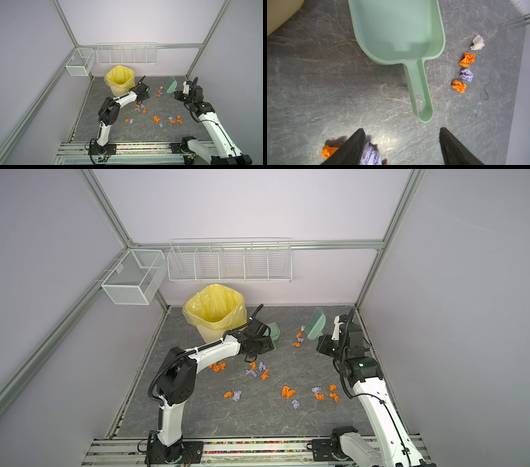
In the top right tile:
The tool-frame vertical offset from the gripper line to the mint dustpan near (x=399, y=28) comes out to 9 centimetres up.
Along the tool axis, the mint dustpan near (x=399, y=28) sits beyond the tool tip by 11 centimetres.
